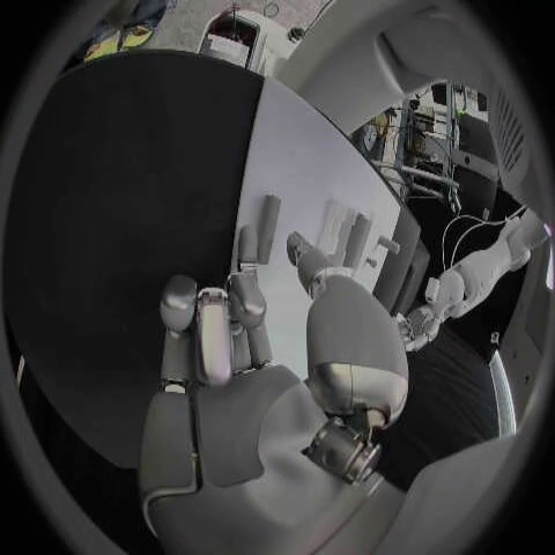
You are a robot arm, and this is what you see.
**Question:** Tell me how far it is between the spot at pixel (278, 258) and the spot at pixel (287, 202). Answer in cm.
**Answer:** 4.8 cm

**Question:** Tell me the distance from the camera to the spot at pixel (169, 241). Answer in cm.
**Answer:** 11.2 cm

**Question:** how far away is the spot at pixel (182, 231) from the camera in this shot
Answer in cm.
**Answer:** 11.5 cm

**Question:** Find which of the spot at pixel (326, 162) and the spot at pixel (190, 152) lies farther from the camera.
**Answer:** the spot at pixel (326, 162)

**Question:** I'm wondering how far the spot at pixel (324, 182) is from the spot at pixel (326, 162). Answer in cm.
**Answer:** 1.9 cm

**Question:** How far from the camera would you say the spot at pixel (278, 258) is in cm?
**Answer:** 16.9 cm

